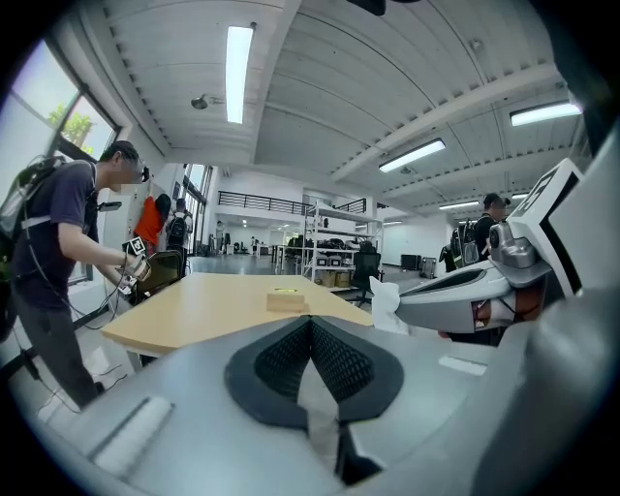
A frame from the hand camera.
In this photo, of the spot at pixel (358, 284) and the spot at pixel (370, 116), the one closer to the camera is the spot at pixel (370, 116).
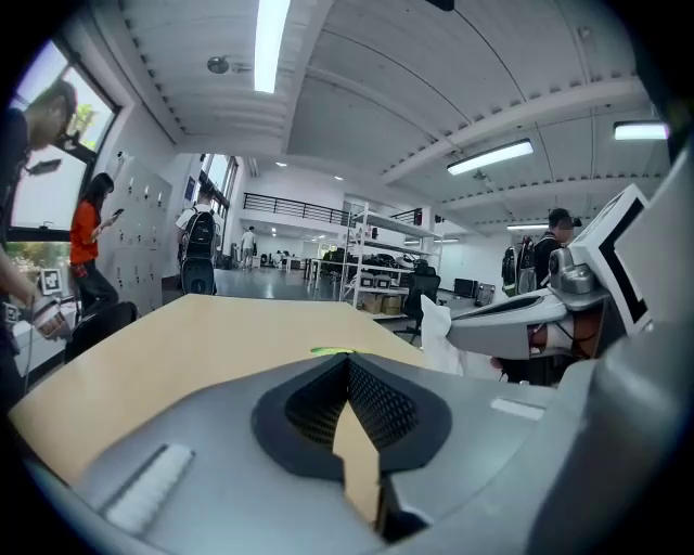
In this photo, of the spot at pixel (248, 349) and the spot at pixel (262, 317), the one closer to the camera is the spot at pixel (248, 349).
